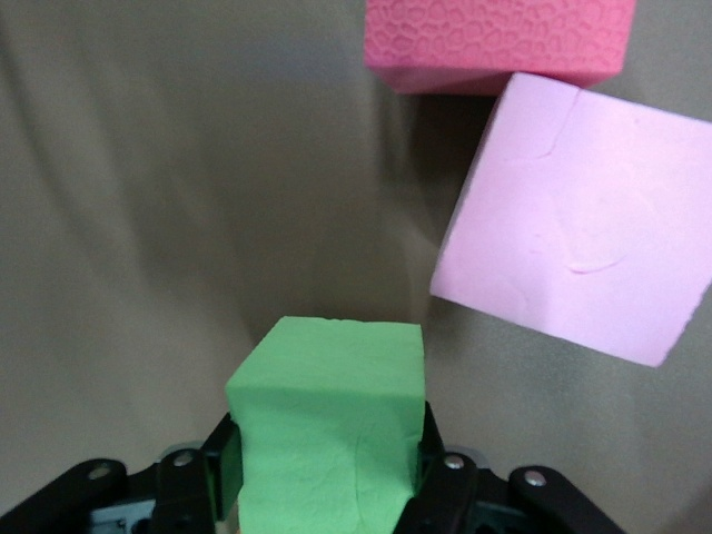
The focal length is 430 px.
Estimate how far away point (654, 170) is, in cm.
10.0
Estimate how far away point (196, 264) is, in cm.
20.0
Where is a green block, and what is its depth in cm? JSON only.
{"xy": [328, 428], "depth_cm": 12.5}
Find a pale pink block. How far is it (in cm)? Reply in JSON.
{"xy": [567, 223], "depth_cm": 10.7}
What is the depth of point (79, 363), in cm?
22.9
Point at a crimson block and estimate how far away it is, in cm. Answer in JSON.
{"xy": [501, 39], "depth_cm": 10.0}
